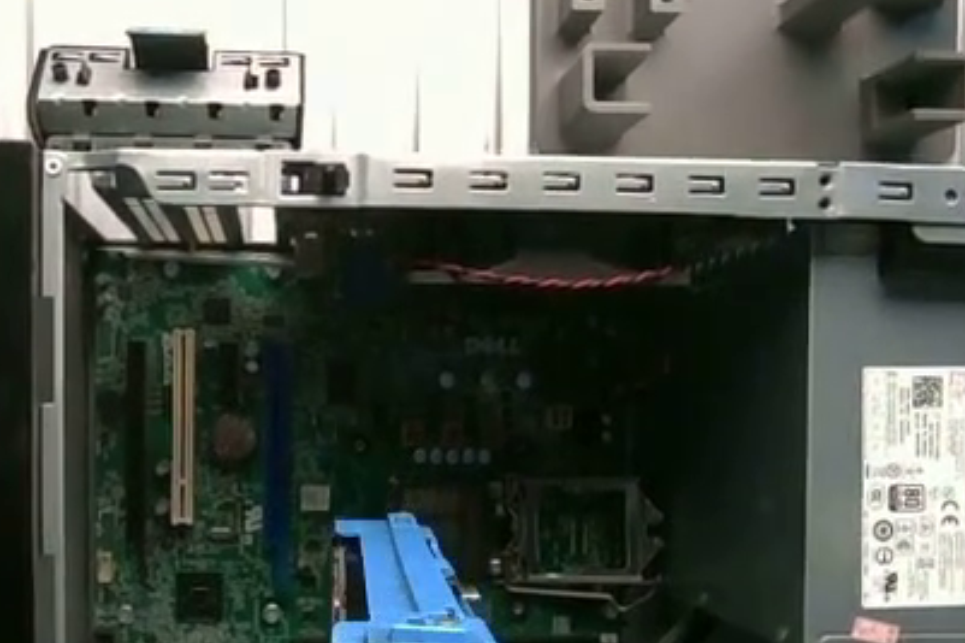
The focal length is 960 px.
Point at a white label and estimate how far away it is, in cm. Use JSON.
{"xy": [927, 410], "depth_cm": 30.3}
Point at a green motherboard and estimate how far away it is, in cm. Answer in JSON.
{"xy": [275, 403], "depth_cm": 42.8}
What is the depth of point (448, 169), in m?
0.277
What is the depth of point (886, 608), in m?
0.305
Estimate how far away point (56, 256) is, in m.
0.276
